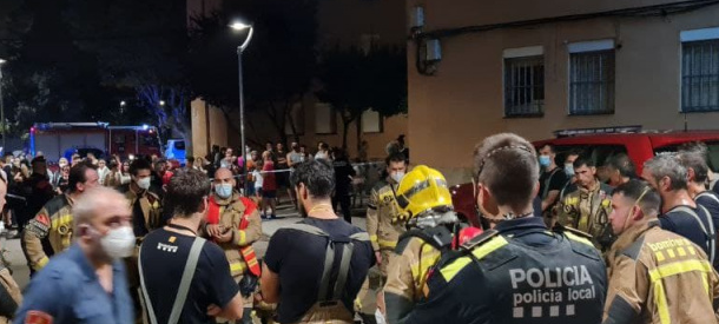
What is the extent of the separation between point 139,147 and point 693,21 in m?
28.8

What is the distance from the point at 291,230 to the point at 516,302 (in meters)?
1.98

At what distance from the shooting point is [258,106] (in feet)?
116

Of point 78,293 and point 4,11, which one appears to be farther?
point 4,11

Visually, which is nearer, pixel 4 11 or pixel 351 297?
pixel 351 297

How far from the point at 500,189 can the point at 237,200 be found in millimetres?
5299

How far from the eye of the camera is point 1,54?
59142 mm

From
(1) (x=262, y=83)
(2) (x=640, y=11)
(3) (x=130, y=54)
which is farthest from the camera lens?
(3) (x=130, y=54)

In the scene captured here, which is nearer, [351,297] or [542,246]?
[542,246]

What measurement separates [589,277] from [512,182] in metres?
0.44

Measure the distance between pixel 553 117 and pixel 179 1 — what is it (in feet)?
120

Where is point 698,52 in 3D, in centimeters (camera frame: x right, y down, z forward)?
(647, -209, 1598)

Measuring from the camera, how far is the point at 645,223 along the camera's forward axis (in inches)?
172

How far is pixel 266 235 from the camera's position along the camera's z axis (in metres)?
17.3

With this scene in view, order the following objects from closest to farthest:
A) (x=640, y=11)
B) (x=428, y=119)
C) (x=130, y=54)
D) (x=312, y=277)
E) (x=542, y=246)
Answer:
(x=542, y=246)
(x=312, y=277)
(x=640, y=11)
(x=428, y=119)
(x=130, y=54)

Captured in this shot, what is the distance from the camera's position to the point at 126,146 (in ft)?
126

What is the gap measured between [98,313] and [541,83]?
16.1 meters

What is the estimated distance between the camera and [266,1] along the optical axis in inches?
1390

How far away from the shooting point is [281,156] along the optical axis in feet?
82.4

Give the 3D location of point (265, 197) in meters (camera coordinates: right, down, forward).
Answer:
(-2.46, 0.93, 21.11)

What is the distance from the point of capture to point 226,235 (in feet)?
24.7

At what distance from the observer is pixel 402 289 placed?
4004mm

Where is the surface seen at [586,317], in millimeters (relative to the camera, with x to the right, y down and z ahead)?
(817, 563, 2968)
